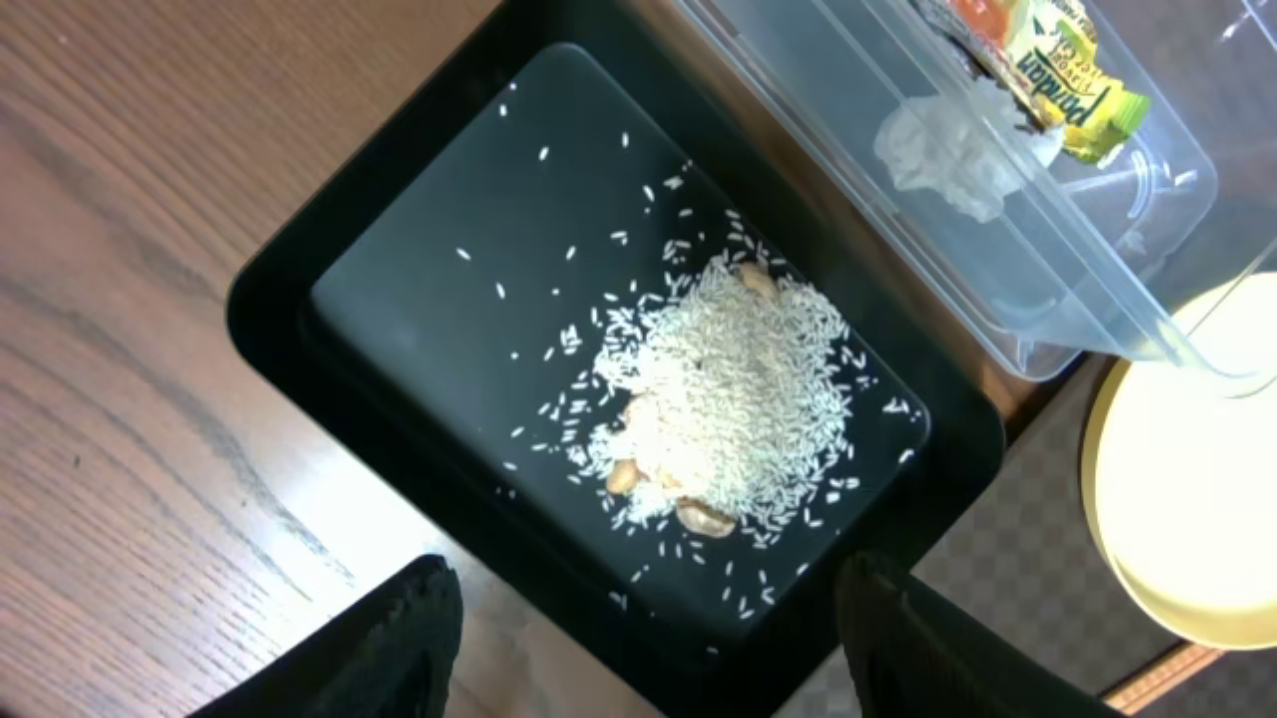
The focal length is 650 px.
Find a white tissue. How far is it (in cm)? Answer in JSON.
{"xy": [942, 158], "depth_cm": 23.9}
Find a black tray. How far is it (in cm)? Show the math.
Pixel: (374, 326)
Edges: (460, 541), (793, 194)
Apparent span = sqrt((793 - 460)^2 + (541 - 194)^2) = 481 px
Physical span ≈ 20.0 cm
Distance from the camera = focal length * physical span / apparent span = 650 * 20.0 / 481 = 27.0 cm
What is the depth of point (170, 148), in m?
0.26
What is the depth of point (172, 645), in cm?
27.6
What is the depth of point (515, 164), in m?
0.27
